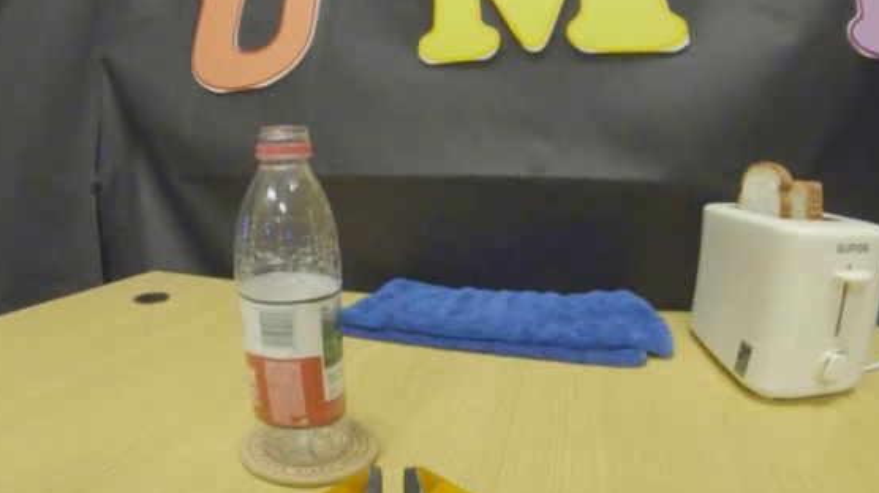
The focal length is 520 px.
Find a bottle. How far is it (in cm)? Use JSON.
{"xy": [285, 237], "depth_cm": 28.5}
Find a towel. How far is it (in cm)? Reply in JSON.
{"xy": [601, 327], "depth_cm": 52.7}
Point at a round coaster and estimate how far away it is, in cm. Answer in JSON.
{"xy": [285, 474], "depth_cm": 30.2}
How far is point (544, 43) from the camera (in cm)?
60.0
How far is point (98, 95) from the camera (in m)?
0.894
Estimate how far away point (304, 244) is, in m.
0.288
